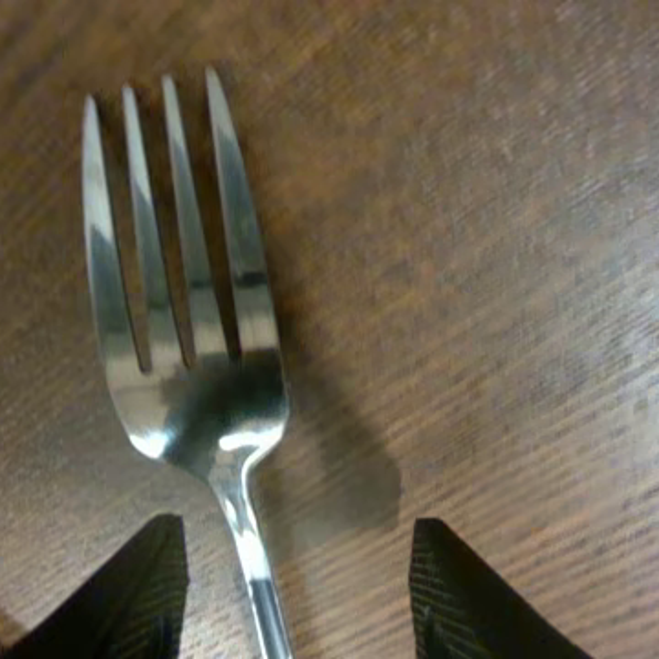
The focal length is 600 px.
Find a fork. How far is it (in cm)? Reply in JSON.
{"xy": [205, 409], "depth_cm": 9.2}
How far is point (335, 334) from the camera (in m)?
0.093
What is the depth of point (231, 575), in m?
0.115
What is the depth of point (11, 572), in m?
0.122
